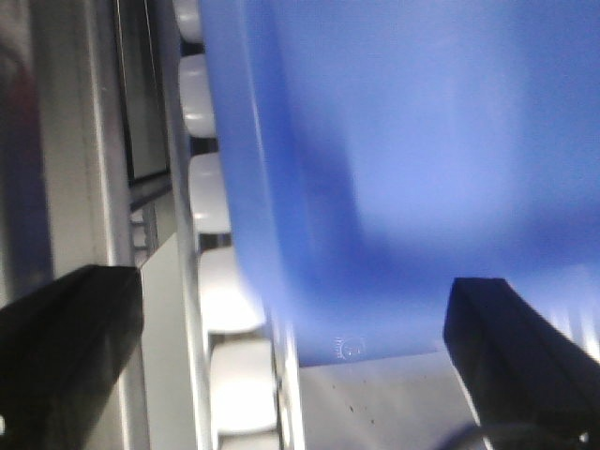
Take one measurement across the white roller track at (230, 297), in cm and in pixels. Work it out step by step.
Actual span: about 3.9 cm
Edges: (221, 247), (236, 331)
Span in pixels = sqrt((236 - 221)^2 + (331 - 247)^2) = 85 px
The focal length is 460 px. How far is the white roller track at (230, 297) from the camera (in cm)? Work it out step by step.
Depth = focal length * actual span / span in pixels = 460 * 3.9 / 85 = 21.1 cm
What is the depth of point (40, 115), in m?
0.19
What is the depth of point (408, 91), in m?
0.22
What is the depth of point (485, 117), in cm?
21.6
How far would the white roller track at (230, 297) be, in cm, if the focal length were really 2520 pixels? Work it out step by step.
Depth = focal length * actual span / span in pixels = 2520 * 3.9 / 85 = 115.6 cm
